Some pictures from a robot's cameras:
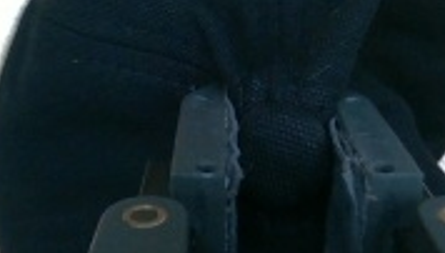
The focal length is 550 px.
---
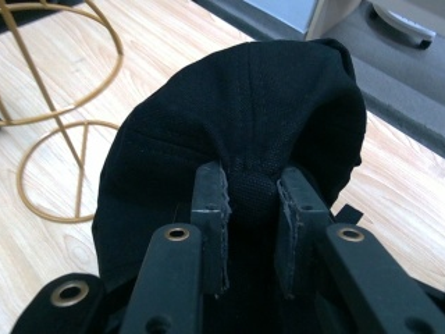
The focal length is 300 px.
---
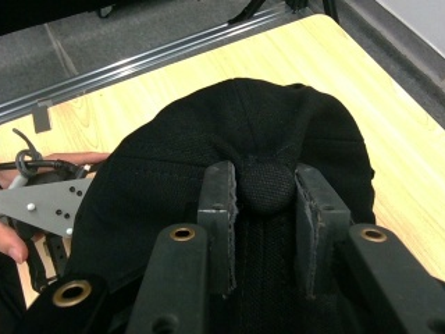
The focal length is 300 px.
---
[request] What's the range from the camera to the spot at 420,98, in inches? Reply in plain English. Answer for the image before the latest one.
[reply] Relative to the camera, the spot at 420,98 sits at a depth of 57.3 inches.
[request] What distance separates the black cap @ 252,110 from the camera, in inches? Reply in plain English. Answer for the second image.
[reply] The distance from the camera to the black cap @ 252,110 is 4.3 inches.
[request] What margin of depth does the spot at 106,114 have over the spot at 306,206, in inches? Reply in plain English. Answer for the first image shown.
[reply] The spot at 106,114 sits deeper in the scene than the spot at 306,206, by 0.8 inches.
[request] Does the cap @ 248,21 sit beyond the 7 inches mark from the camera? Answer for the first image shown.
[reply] No.
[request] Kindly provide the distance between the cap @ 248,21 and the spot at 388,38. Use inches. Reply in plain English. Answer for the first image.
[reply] distance from the cap @ 248,21 to the spot at 388,38 is roughly 2.0 inches
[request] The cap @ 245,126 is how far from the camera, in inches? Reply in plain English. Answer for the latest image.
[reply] From where the picture was taken, the cap @ 245,126 is about 5.2 inches away.
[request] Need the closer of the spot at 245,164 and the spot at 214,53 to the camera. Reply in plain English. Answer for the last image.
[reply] Between the spot at 245,164 and the spot at 214,53, the one closer to the camera is the spot at 245,164.
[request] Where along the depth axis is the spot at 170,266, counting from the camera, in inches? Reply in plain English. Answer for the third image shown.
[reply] Along the camera's viewing axis, the spot at 170,266 is 2.5 inches out.
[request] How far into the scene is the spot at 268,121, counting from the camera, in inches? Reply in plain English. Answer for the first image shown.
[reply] Looking through the camera, the spot at 268,121 is about 3.8 inches away.
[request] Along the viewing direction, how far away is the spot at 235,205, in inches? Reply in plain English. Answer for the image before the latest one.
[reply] Measured from the camera, the spot at 235,205 is 3.7 inches away.
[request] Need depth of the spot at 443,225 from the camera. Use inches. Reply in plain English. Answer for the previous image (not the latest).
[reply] The range from the camera to the spot at 443,225 is 16.0 inches.
